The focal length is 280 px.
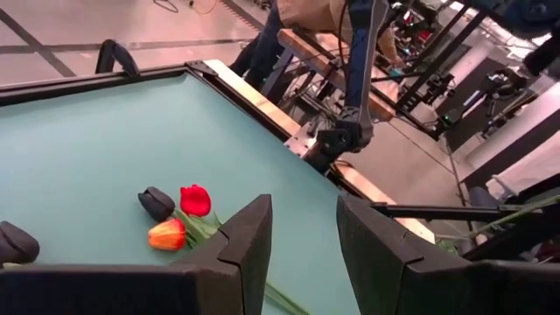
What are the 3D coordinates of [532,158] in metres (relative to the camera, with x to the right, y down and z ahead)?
(2.460, -0.011, 2.751)

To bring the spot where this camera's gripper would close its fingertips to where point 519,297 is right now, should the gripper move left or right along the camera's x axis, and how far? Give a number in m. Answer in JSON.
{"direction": "right", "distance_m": 0.021}

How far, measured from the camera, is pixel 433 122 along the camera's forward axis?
5.514ft

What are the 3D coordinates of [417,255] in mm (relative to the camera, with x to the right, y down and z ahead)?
(30, 21, 63)

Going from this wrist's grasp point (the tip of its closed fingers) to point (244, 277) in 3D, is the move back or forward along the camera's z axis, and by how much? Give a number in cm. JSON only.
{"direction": "back", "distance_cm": 5.1}

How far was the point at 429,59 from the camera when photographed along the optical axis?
1813 millimetres

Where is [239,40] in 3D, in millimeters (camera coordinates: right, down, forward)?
(-554, -1555, 3684)

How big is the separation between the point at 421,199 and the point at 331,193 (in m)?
2.674

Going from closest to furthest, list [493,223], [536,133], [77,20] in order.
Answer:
[493,223] < [77,20] < [536,133]

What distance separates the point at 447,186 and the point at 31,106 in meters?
4.049

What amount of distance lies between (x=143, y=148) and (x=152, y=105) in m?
0.116

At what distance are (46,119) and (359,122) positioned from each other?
0.487m

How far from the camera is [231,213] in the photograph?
1.418 ft

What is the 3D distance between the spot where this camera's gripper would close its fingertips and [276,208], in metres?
0.386

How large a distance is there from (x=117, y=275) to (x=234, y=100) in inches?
26.51

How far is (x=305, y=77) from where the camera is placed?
112.76 inches

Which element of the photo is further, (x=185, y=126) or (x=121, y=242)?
(x=185, y=126)

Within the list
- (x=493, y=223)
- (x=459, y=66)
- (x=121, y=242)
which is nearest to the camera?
(x=121, y=242)

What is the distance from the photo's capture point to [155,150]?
44.1cm

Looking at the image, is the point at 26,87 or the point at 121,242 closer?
the point at 121,242

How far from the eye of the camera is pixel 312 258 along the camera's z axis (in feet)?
1.482

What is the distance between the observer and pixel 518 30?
1.236 feet

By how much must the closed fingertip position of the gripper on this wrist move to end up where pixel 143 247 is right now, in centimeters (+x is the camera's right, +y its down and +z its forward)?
(-17.1, 8.3, 22.0)

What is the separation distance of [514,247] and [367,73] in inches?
16.16

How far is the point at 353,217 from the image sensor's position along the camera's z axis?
0.289 feet

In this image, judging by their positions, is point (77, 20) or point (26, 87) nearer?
point (26, 87)

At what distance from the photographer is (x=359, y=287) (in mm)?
85
